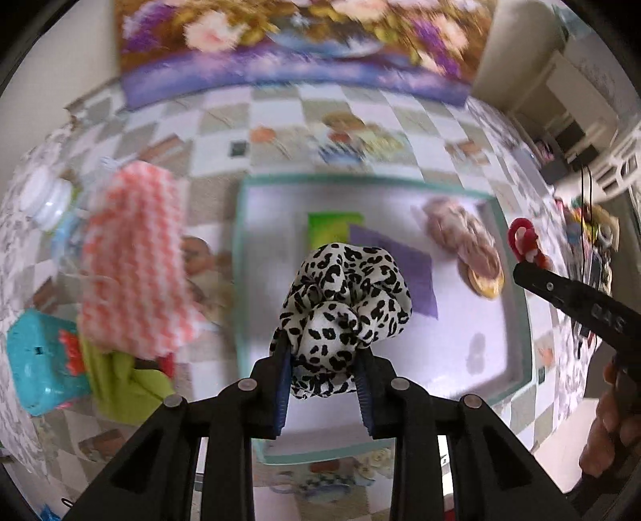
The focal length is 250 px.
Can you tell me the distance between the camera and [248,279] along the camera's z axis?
0.660ft

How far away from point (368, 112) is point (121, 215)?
317 millimetres

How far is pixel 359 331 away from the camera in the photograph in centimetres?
10.5

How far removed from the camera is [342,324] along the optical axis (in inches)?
4.18

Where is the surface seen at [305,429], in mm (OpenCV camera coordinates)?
(-12, 129, 177)

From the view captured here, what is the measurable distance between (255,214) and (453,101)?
1.384 ft

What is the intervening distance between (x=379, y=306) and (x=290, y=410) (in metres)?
0.128

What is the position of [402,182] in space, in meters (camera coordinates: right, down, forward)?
(0.083, -0.092, 0.224)

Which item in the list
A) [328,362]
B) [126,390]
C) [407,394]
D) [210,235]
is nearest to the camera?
[407,394]

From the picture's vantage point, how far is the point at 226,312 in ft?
0.642

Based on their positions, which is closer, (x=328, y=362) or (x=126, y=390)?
(x=328, y=362)

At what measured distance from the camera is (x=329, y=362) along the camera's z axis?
104mm

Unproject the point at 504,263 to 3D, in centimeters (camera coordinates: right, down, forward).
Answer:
(22.6, -1.4, 23.9)

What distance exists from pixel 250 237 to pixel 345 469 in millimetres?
229

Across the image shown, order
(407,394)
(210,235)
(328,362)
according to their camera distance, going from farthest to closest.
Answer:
(210,235) > (328,362) > (407,394)

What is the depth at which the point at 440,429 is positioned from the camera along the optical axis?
0.203 feet

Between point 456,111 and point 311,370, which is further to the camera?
point 456,111

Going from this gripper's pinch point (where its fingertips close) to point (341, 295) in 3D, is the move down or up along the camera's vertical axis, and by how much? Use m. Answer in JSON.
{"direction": "up", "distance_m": 0.025}

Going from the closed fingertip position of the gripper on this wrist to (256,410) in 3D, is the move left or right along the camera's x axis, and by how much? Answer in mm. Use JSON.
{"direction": "left", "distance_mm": 20}

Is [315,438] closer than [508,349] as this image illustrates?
Yes

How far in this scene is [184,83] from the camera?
23.6 centimetres

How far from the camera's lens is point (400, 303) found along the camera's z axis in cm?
12.0

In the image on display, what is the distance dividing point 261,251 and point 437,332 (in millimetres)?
181

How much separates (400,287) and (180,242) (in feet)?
0.574

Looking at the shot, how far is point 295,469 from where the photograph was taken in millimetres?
167

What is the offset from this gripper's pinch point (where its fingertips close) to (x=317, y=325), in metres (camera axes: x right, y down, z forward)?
(-0.001, -0.013, -0.026)

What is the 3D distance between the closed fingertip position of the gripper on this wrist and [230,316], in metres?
0.099
